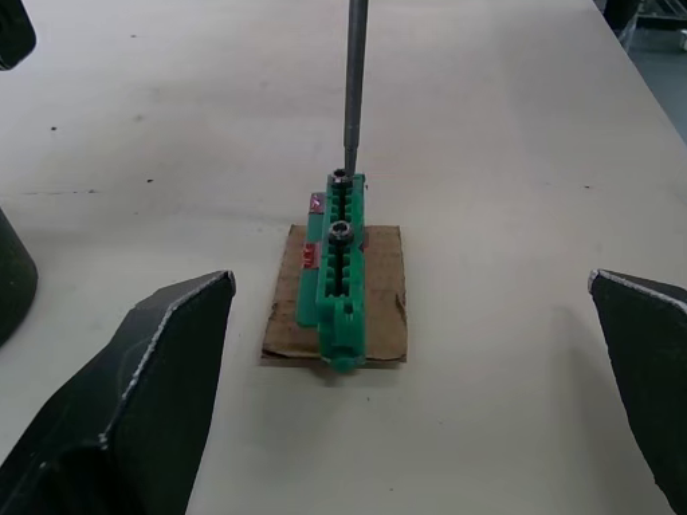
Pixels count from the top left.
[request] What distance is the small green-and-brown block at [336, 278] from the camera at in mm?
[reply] The small green-and-brown block at [336, 278] appears at a camera distance of 104 millimetres.
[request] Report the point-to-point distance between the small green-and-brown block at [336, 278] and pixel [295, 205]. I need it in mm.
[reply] Straight-line distance, the small green-and-brown block at [336, 278] to pixel [295, 205]: 45 millimetres.
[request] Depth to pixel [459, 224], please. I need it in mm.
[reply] Measured from the camera, pixel [459, 224] is 135 millimetres away.
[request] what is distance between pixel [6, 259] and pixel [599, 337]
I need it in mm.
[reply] Measured in 3D, the distance from pixel [6, 259] to pixel [599, 337] is 124 millimetres.
